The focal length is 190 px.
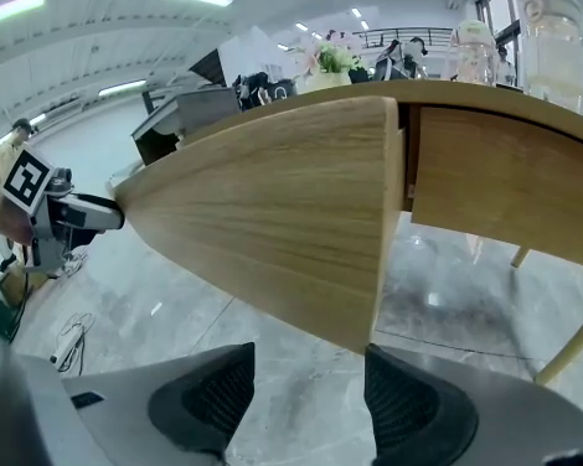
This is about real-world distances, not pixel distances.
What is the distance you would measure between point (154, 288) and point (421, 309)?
0.994 m

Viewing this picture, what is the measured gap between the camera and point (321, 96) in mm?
135

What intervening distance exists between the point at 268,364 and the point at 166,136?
1.829 m

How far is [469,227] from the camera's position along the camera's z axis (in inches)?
5.51

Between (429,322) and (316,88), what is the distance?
0.612m

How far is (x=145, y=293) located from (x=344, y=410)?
87.7cm

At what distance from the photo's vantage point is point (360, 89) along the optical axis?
0.117 meters

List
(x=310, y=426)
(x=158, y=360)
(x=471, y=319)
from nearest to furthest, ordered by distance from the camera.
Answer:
(x=310, y=426) < (x=471, y=319) < (x=158, y=360)

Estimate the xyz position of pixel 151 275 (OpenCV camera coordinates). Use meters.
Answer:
(-0.694, 0.193, 0.804)

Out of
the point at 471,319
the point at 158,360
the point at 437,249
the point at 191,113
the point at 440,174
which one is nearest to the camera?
the point at 440,174

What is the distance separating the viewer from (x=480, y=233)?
0.441ft

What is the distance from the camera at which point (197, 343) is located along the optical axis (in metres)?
0.447

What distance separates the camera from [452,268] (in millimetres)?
445

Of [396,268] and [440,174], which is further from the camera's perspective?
[396,268]

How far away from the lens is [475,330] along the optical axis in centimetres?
28.2

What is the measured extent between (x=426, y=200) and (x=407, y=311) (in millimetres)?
357

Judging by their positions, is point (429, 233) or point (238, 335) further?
point (429, 233)

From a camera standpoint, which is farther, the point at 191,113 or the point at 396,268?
the point at 191,113

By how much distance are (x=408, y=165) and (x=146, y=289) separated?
39.47 inches

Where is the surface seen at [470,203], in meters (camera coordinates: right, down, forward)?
(0.162, -0.032, 0.129)

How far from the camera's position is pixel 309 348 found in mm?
378

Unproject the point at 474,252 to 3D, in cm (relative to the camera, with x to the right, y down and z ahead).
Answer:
(61.4, 4.7, 46.4)

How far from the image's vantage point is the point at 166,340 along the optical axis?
1.561 feet
